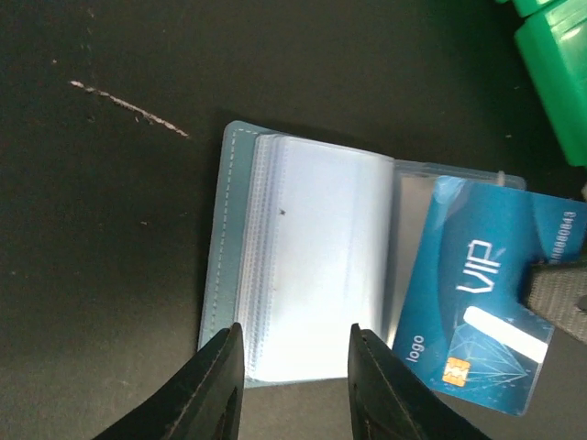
What's the camera's distance to point (461,103) (m)?
0.203m.
When you look at this photo, can you tell me which of the two, point (553,368) or point (397,181), is positioned farther away from the camera that took it?
Point (553,368).
Give the 3D distance separating point (18,311) and point (78,386). Report lengths in m.
0.032m.
Next, the distance between point (218,155) and point (461,103). Report lengths in m.
0.145m.
